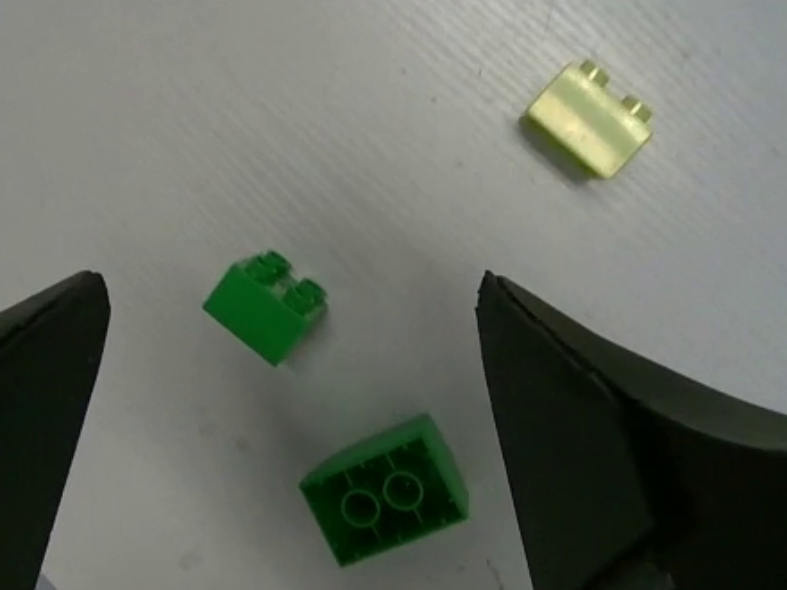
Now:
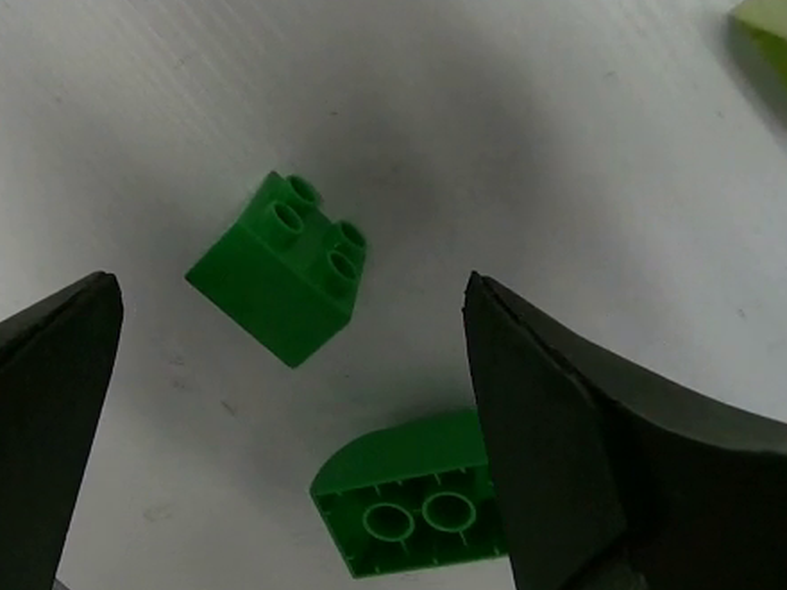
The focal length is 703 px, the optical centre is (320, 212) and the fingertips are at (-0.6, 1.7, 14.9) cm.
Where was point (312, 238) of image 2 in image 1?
[284, 284]
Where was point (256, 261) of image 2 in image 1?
[246, 289]
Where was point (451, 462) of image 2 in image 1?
[397, 441]
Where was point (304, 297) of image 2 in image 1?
[279, 311]
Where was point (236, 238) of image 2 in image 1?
[233, 277]
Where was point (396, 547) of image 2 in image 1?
[369, 533]
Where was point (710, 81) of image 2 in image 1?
[520, 159]
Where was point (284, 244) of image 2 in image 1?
[265, 280]
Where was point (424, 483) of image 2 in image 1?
[382, 466]
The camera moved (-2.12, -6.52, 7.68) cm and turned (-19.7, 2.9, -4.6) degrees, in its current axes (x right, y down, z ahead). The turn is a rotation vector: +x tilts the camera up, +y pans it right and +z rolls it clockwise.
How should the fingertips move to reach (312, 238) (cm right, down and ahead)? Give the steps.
Match in image 1: (284, 284)
Lens distortion: small
With the camera's turn undone = (284, 284) rotated by (19.7, -2.9, 4.6) degrees = (251, 34)
Disparity in y = 34 − 238 = -204 px
Pixels from centre = 34 − 212 = -178 px
Depth = (focal length × move down − pixels from centre × move ahead) / disparity = (703 × (-6.52) − (-178) × 7.68) / (-204) = (-4583.56 − (-1367.04)) / (-204) = -3216.52 / (-204) = 15.8 cm
Right of the camera = (x − centre x) × depth / focal length = (312 − 320) × 15.8 / 703 = -0.2 cm
Down from the camera = (y − centre y) × depth / focal length = (238 − 212) × 15.8 / 703 = 0.6 cm
From the fingertips = (right, down, depth) − fingertips = (-0.2, 0.6, 15.8) − (-0.6, 1.7, 14.9) = (0.4, -1.1, 0.9) cm
Would closing now pinch that exact spot? maybe
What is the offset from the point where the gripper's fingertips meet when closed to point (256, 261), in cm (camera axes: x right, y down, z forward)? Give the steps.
Match in image 1: (246, 289)
Lens distortion: small
With the camera's turn undone = (246, 289) rotated by (19.7, -2.9, 4.6) degrees = (211, 36)
Disparity in y = 36 − 261 = -225 px
Pixels from centre = 36 − 212 = -176 px
Depth = (focal length × move down − pixels from centre × move ahead) / disparity = (703 × (-6.52) − (-176) × 7.68) / (-225) = (-4583.56 − (-1351.68)) / (-225) = -3231.88 / (-225) = 14.4 cm
Right of the camera = (x − centre x) × depth / focal length = (256 − 320) × 14.4 / 703 = -1.3 cm
Down from the camera = (y − centre y) × depth / focal length = (261 − 212) × 14.4 / 703 = 1.0 cm
From the fingertips = (right, down, depth) − fingertips = (-1.3, 1.0, 14.4) − (-0.6, 1.7, 14.9) = (-0.7, -0.7, -0.5) cm
Would closing now pinch that exact spot? yes
